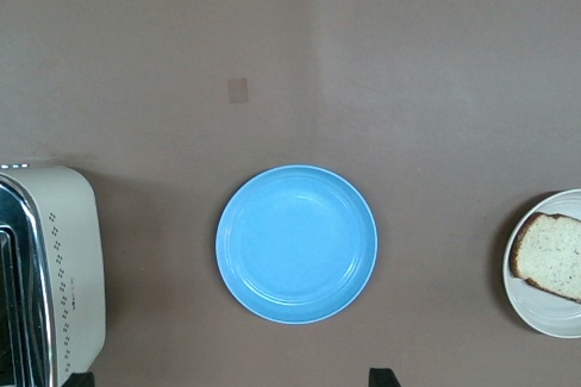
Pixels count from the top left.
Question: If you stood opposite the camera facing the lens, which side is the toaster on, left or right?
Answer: right

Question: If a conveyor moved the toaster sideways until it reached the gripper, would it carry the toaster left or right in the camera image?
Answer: right

